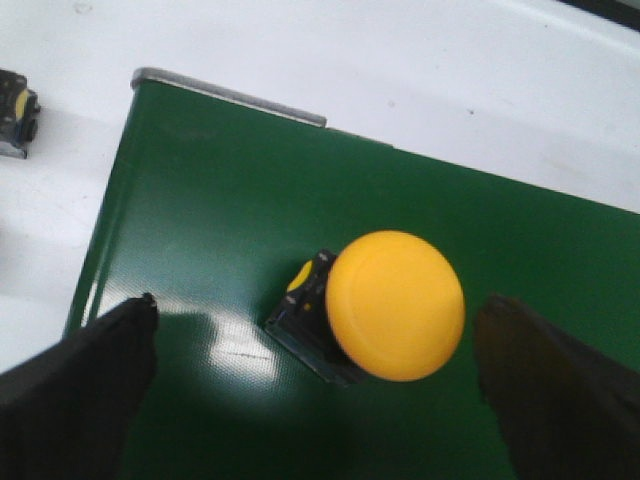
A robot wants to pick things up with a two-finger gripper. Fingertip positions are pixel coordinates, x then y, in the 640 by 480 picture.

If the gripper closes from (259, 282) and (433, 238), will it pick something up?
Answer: Yes

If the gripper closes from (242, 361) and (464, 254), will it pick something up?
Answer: Yes

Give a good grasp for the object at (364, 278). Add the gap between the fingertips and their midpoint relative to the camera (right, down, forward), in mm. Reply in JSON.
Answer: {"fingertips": [[353, 209], [376, 409]], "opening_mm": 61, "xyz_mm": [14, 27, 154]}

